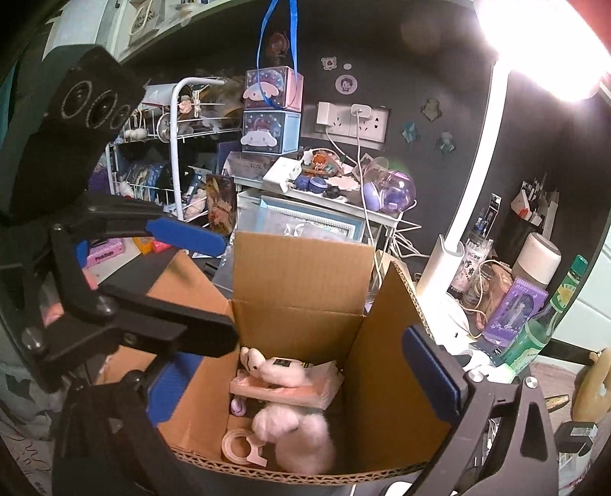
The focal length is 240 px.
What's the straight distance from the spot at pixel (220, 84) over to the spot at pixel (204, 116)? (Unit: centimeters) approx 8.0 cm
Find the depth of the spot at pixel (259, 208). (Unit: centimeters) That's 40.9 cm.
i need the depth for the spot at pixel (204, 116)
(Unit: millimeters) That's 399 mm.
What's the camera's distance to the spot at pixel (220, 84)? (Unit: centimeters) The camera is 36.9 cm from the spot at pixel (220, 84).
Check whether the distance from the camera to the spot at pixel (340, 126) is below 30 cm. No
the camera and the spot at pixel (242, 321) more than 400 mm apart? No
